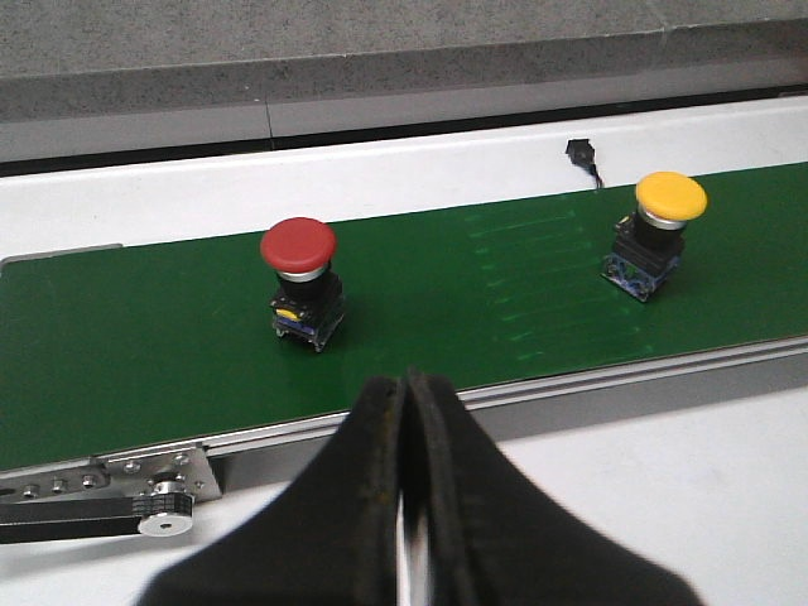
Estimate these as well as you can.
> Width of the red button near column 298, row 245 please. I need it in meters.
Something like 0.037 m.
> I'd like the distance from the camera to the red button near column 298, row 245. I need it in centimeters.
Estimated at 31.4 cm.
